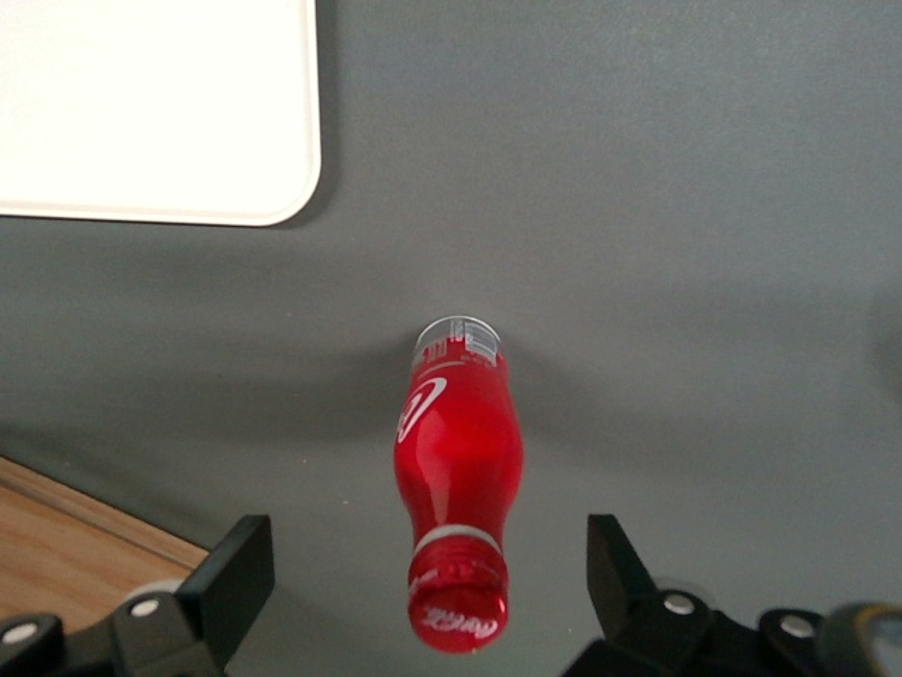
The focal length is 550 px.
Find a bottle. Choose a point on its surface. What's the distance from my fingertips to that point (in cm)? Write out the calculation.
Where the fingertips would meet: pixel (423, 525), depth: about 15.5 cm
Bottle: pixel (458, 444), depth: about 19.1 cm
Forward = object depth - fingertip depth = 19.1 - 15.5 = 3.6 cm
Right of the fingertips: about 1.0 cm
Down from the fingertips: about -1.6 cm
Distance = sqrt(forward^2 + right^2 + down^2) = sqrt(3.6^2 + 1.0^2 + (-1.6)^2) = 4.1 cm
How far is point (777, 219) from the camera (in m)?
0.292
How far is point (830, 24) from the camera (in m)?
0.260
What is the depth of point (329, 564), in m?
0.366
